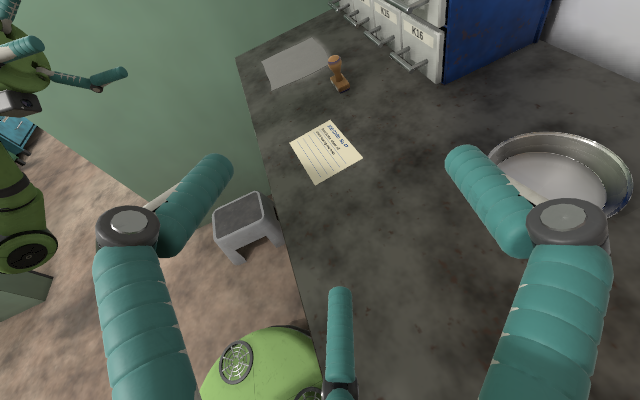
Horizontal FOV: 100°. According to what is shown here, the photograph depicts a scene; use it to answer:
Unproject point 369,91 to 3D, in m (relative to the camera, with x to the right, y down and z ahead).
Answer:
(0.113, -0.248, 0.617)

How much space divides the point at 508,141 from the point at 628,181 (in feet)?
0.43

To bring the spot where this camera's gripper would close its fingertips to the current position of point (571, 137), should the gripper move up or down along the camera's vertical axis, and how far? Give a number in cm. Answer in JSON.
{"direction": "up", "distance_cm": 9.2}

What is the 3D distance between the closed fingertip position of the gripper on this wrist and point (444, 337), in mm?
279

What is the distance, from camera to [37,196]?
18.56 inches

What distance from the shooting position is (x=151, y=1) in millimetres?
885

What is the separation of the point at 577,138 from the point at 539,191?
0.09 meters

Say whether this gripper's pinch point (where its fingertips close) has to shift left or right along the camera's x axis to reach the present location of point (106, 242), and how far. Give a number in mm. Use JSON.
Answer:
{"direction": "left", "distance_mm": 60}

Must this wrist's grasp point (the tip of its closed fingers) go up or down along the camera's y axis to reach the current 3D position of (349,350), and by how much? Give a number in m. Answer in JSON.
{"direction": "down", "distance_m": 0.065}

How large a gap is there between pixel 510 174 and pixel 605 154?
3.96 inches

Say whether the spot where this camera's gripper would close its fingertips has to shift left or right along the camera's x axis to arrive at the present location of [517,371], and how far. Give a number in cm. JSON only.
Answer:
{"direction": "right", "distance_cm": 2.7}

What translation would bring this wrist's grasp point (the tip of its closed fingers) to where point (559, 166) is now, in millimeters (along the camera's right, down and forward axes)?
(326, -54, 247)

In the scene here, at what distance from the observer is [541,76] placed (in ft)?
1.61

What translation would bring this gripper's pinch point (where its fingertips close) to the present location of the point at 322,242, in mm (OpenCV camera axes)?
(-4, 61, 307)

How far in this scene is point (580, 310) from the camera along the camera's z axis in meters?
0.05

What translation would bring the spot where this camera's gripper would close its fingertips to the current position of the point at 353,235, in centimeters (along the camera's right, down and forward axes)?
(4.5, 4.8, 29.7)

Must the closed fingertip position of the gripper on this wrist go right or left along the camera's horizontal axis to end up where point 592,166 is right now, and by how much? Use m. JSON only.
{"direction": "right", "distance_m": 0.354}

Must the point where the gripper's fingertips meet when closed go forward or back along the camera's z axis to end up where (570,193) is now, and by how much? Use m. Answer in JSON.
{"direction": "forward", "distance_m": 0.223}

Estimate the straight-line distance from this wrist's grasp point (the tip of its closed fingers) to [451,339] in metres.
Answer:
0.28

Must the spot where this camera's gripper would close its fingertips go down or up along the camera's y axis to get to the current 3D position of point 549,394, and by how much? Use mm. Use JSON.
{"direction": "down", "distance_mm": 24}
